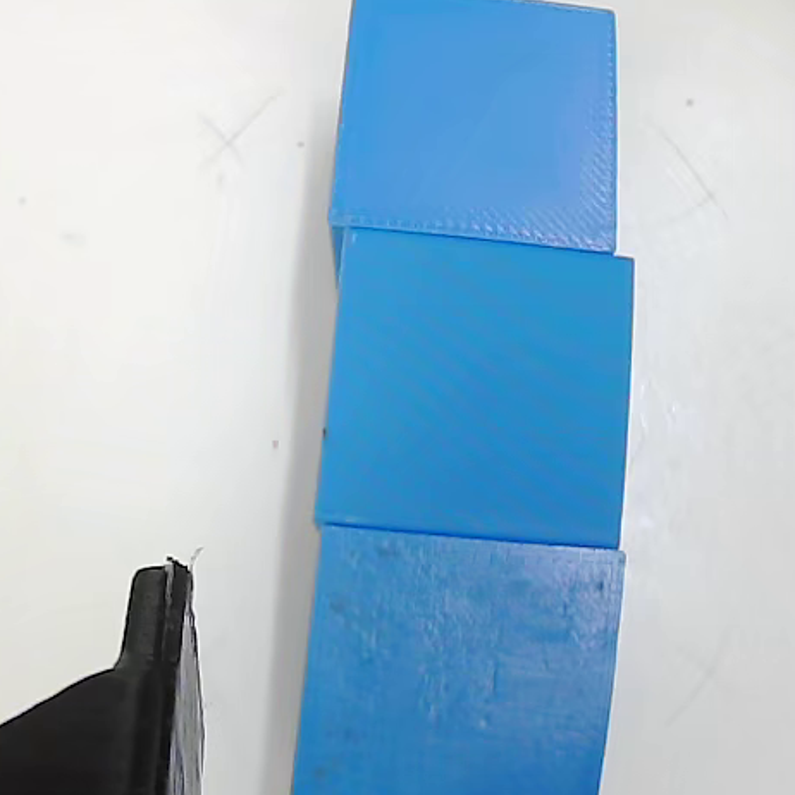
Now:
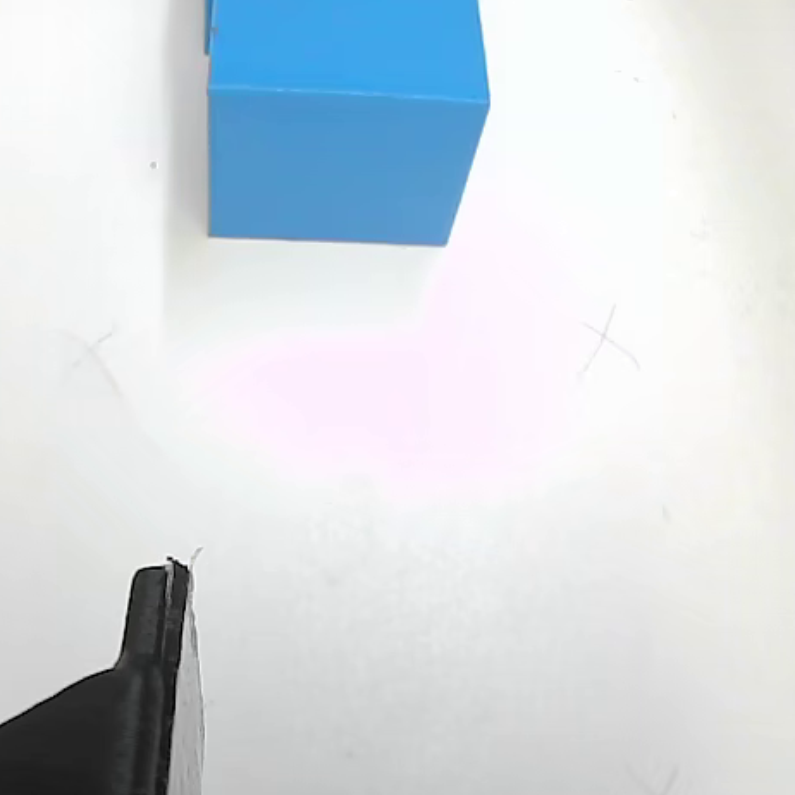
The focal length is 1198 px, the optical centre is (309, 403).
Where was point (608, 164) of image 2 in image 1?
[759, 456]
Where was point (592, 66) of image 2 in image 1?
[764, 320]
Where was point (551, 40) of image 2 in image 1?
[724, 283]
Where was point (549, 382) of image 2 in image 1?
[649, 717]
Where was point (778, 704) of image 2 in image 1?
out of view
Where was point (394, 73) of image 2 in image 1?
[515, 495]
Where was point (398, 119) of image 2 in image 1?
[514, 541]
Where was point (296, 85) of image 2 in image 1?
[404, 513]
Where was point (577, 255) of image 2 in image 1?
[705, 573]
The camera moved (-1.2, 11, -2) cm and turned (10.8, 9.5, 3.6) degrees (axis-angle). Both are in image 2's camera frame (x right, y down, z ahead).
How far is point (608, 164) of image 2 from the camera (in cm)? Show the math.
In image 1: (759, 456)
Lens distortion: too large to triangulate
Depth ≈ 27.0 cm
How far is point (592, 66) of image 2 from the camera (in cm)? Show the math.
In image 1: (764, 320)
Lens distortion: too large to triangulate
Depth ≈ 28.2 cm
